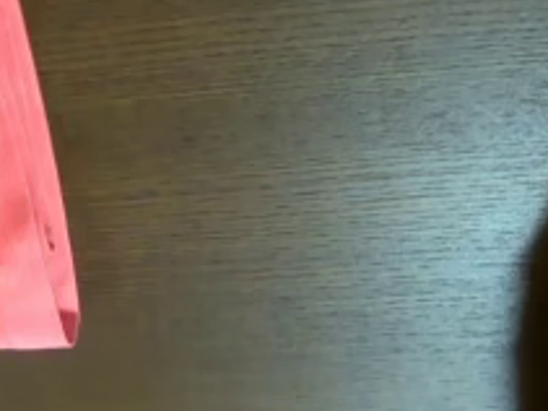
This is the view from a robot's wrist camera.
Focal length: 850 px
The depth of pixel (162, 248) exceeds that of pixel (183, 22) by 40 mm.
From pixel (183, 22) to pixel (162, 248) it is 77 mm.
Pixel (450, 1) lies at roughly 242 mm from the camera.
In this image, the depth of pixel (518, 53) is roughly 253 mm.
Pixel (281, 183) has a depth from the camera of 268 mm.
